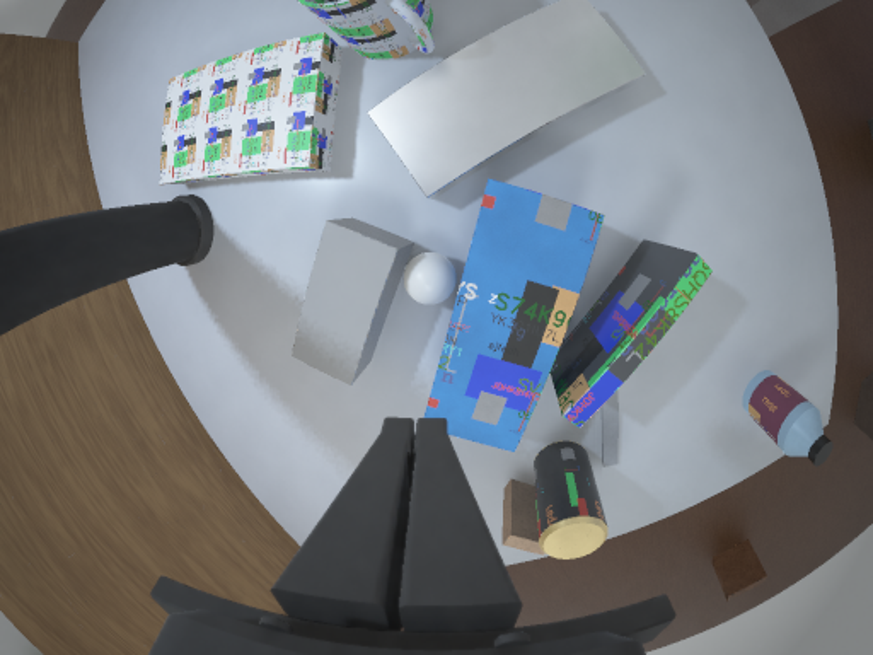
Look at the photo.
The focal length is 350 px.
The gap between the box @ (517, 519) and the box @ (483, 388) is 10.8 centimeters.
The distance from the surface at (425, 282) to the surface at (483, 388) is 9.7 centimeters.
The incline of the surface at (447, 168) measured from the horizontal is 0 deg.
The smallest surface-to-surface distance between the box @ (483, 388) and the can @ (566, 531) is 6.8 centimeters.
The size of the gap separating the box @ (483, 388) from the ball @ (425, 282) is 0.7 centimeters.
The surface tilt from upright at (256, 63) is 90 deg.
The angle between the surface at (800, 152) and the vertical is 90 deg.
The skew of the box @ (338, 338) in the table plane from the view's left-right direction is 68 deg.
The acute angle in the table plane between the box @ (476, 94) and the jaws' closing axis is 33 deg.
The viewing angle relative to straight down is 21 deg.
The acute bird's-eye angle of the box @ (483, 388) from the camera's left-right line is 76 deg.
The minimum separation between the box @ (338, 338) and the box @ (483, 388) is 5.5 centimeters.
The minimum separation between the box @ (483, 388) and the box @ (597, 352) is 1.7 centimeters.
